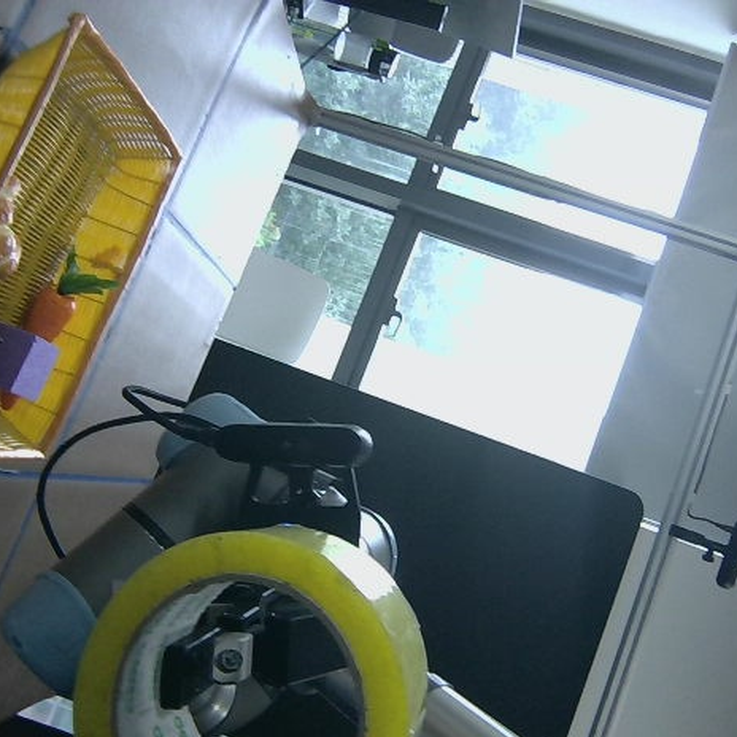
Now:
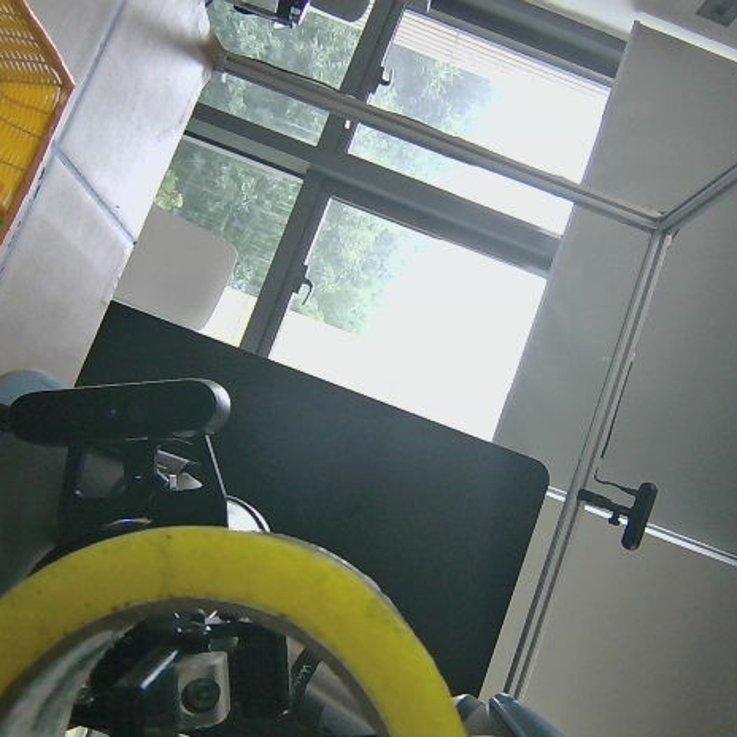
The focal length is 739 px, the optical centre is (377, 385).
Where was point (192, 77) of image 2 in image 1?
[289, 133]
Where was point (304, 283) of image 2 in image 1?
[394, 315]
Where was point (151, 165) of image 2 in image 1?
[251, 217]
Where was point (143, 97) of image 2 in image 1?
[243, 156]
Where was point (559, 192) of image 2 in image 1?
[652, 227]
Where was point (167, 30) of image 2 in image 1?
[266, 95]
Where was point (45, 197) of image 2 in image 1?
[155, 255]
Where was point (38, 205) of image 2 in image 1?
[149, 262]
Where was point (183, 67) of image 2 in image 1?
[280, 125]
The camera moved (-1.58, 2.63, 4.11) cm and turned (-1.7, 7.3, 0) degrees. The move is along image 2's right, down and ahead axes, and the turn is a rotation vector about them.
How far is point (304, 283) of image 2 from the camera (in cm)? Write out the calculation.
In image 1: (394, 315)
Lens distortion: small
Without the rotation = (394, 315) rotated by (1.7, -7.3, 0) degrees = (299, 292)
Shift in y = 292 − 283 = 9 px, too small to triangulate
Depth ≈ 293.2 cm
